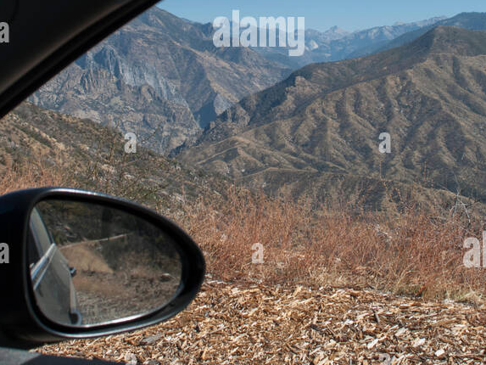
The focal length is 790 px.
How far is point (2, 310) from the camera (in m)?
0.625
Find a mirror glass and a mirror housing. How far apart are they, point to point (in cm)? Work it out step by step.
Mirror glass: at (97, 263), depth ≈ 77.3 cm
Mirror housing: at (37, 266), depth ≈ 67.1 cm
Gap across the image ≈ 3.8 cm
Depth gap = 77.3 - 67.1 = 10.2 cm
Total distance = √(gap across the image² + depth gap²) = √(3.8² + 10.2²) = 10.9 cm
